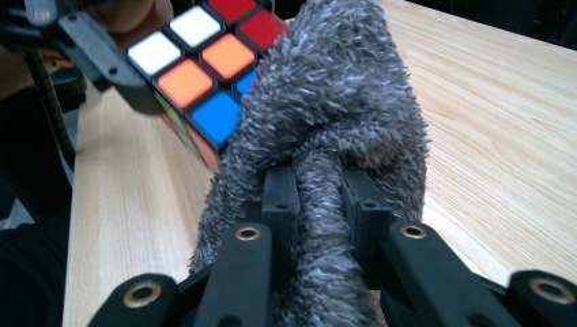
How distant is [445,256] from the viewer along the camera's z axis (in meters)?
0.061

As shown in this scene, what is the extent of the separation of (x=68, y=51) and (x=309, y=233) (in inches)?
4.34

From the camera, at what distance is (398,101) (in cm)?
9.2

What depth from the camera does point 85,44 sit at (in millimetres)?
102

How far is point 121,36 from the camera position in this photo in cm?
17.3

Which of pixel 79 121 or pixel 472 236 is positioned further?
pixel 79 121

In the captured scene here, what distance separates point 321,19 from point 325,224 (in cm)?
6.1

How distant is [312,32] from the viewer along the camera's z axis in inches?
3.52

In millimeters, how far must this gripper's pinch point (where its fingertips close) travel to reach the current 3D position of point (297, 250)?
35

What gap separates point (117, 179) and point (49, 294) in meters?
0.101

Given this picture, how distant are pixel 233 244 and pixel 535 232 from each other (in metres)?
0.226

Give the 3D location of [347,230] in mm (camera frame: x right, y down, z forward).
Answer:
(17, 18, 82)

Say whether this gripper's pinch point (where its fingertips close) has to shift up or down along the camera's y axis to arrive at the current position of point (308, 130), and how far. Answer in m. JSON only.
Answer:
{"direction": "up", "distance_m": 0.019}

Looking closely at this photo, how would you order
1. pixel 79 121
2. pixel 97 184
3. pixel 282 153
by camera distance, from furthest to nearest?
pixel 79 121 → pixel 97 184 → pixel 282 153

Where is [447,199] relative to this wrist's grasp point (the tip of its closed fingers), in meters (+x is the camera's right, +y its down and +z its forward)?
(0.113, 0.019, 0.111)

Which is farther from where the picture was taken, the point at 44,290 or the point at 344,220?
the point at 44,290

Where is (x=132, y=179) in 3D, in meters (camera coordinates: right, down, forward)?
(-0.140, 0.013, 0.266)

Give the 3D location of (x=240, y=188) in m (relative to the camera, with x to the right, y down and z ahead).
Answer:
(-0.015, 0.008, 0.095)

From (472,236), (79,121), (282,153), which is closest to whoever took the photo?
(282,153)

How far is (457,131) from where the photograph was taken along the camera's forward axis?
28.1 cm

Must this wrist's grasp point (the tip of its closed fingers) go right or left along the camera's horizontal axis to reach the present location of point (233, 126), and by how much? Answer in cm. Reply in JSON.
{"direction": "left", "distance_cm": 2.6}

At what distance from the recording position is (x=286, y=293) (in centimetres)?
7.8

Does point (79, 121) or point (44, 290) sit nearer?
point (44, 290)

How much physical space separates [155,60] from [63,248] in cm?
25.6

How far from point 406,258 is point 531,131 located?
0.297m

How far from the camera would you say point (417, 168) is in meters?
0.100

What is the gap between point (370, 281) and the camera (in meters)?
0.077
